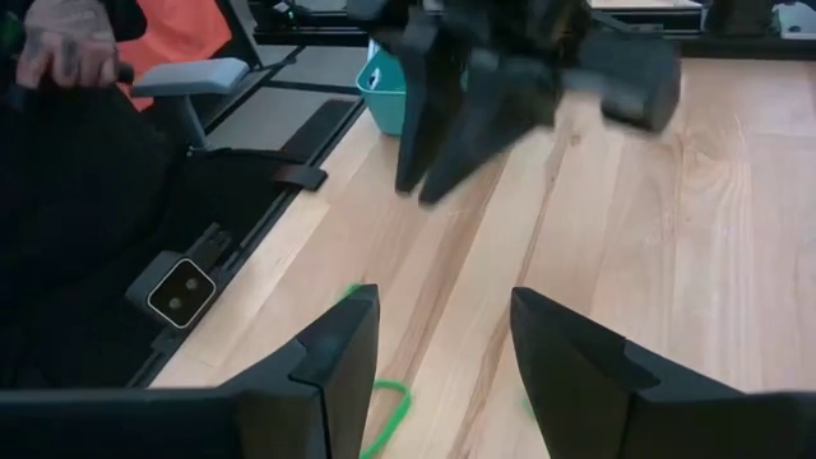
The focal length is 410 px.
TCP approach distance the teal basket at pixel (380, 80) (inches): 15.0
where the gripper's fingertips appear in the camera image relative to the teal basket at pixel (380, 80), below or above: below
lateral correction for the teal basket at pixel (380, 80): left
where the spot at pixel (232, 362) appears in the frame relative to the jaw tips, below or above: below
